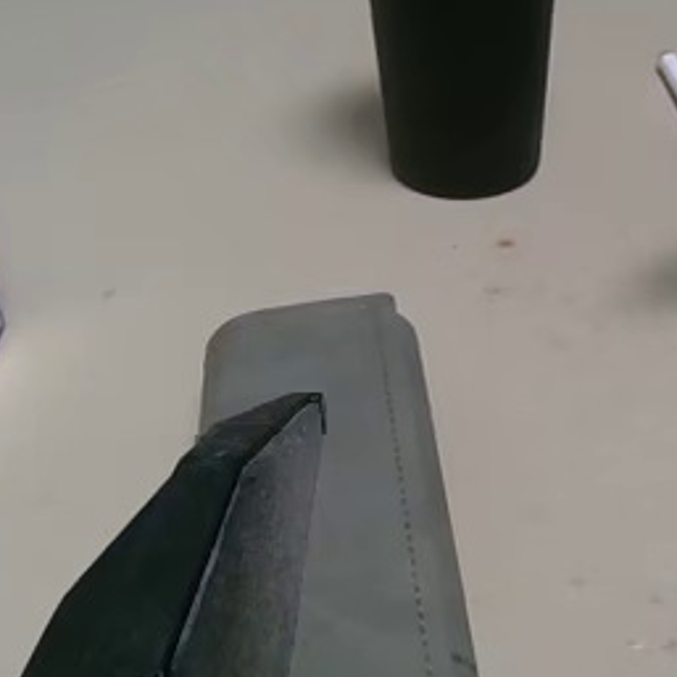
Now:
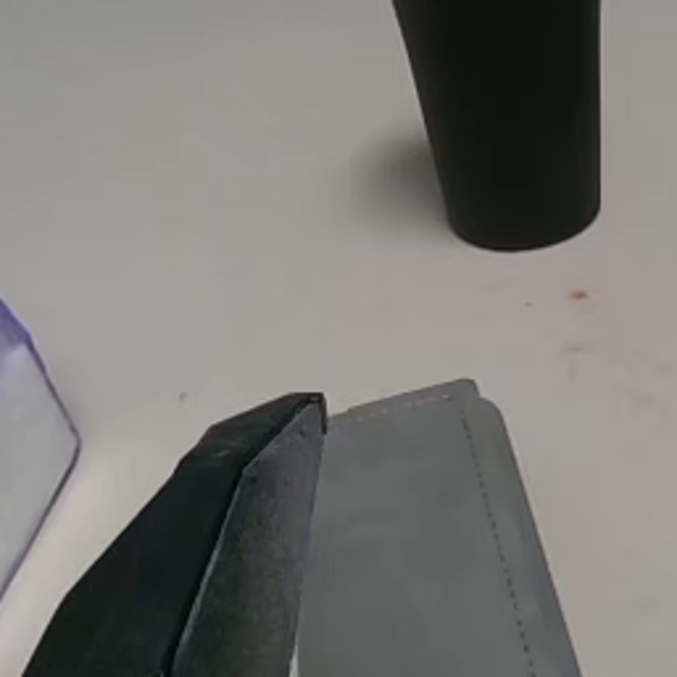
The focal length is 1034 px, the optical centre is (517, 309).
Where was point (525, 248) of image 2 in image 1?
[461, 197]
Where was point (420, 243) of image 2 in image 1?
[358, 183]
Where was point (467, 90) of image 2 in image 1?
[420, 33]
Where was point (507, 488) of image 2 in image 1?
[410, 392]
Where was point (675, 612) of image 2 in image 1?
[556, 525]
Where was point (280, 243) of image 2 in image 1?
[225, 167]
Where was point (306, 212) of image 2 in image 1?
[254, 142]
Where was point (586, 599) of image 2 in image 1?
[473, 506]
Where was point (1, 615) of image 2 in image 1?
out of view
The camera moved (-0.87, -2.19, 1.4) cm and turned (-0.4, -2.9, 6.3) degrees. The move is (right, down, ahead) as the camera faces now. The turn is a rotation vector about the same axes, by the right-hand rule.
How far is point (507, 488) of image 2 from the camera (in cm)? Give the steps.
In image 1: (410, 392)
Lens distortion: small
Without the rotation = (410, 392) rotated by (0.4, 2.9, -6.3) degrees = (472, 393)
Disparity in y = 393 − 488 = -95 px
Pixels from centre = 393 − 309 = 84 px
Depth = (focal length × move down − pixels from centre × move ahead) ÷ disparity = (1034 × (-2.19) − 84 × 1.4) ÷ (-95) = (-2264.46 − 117.6) ÷ (-95) = -2382.06 ÷ (-95) = 25.1 cm
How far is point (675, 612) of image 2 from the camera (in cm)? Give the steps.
In image 1: (556, 525)
Lens distortion: small
Without the rotation = (556, 525) rotated by (0.4, 2.9, -6.3) degrees = (632, 510)
Disparity in y = 510 − 612 = -102 px
Pixels from centre = 510 − 309 = 201 px
Depth = (focal length × move down − pixels from centre × move ahead) ÷ disparity = (1034 × (-2.19) − 201 × 1.4) ÷ (-102) = (-2264.46 − 281.4) ÷ (-102) = -2545.86 ÷ (-102) = 25.0 cm
